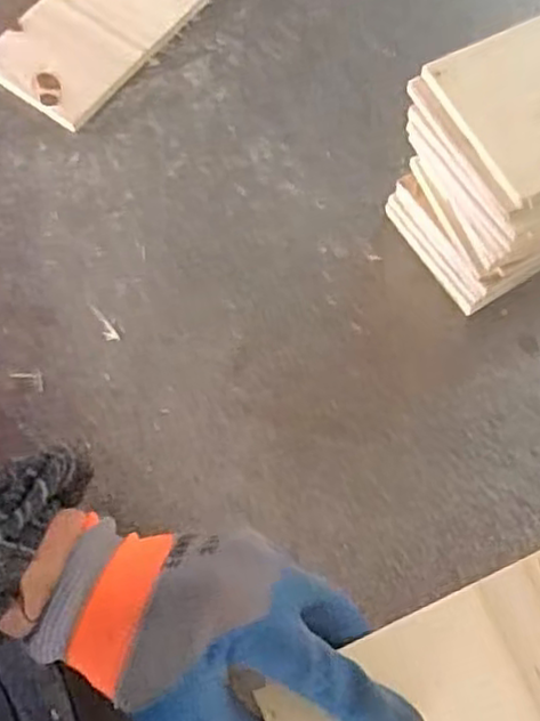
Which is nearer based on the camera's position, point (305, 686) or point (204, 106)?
point (305, 686)

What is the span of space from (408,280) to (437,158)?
13.9cm

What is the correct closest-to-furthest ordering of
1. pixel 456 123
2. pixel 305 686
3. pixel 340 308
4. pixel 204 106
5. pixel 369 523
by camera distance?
pixel 305 686, pixel 456 123, pixel 369 523, pixel 340 308, pixel 204 106

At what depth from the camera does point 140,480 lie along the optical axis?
607 millimetres

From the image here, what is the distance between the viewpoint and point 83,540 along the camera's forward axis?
0.371 m

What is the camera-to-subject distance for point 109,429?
614 millimetres

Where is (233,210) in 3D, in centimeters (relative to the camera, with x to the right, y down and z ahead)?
(-2.9, -12.5, 67.3)

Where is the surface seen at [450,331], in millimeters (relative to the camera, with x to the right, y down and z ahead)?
(147, -24, 632)

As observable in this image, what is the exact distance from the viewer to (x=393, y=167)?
0.686 meters

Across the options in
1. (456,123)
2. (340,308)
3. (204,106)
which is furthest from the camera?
(204,106)

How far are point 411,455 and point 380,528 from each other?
0.198ft

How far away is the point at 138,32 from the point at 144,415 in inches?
14.29

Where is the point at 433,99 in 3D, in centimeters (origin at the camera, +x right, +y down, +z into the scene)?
(10.6, -16.8, 51.3)

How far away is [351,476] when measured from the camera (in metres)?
0.589

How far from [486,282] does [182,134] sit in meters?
0.297

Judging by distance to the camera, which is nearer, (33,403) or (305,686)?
(305,686)

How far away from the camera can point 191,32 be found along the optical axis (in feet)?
2.473

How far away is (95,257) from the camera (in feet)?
2.190

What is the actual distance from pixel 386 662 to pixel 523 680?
0.064 meters

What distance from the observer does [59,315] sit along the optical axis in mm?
647

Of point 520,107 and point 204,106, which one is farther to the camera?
point 204,106

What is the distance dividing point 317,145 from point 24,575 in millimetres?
472

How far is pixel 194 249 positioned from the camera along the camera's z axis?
0.662 metres
